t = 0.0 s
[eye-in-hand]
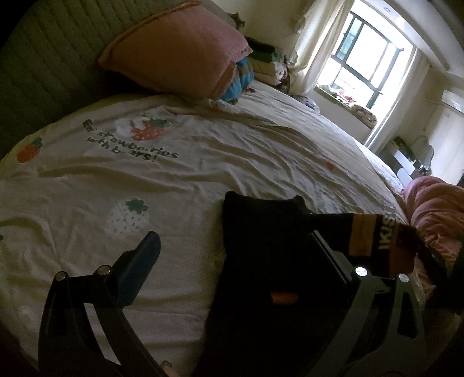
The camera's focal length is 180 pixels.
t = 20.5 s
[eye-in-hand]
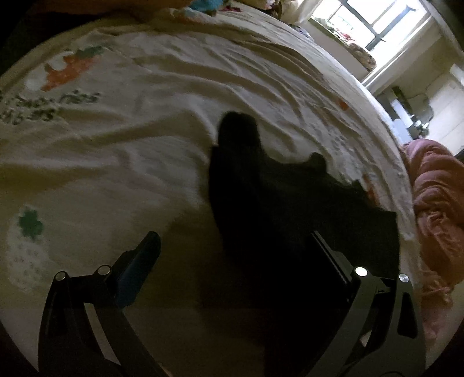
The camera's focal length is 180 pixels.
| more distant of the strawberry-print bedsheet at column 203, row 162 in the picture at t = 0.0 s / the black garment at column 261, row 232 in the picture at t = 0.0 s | The strawberry-print bedsheet. |
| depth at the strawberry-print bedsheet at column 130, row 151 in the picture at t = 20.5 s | 0.134 meters. |
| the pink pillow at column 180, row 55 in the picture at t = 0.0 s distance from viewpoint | 0.429 meters. |
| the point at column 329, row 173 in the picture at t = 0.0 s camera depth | 0.556 meters. |
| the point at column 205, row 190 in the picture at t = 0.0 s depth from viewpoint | 0.317 meters. |
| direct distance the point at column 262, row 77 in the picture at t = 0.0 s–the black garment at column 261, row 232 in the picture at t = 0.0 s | 1.638 meters. |
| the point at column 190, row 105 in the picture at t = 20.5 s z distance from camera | 0.175 meters. |
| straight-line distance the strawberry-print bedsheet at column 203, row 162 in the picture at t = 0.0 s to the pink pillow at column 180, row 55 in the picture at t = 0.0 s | 0.374 meters. |
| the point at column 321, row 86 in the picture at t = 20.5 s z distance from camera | 0.361 meters. |
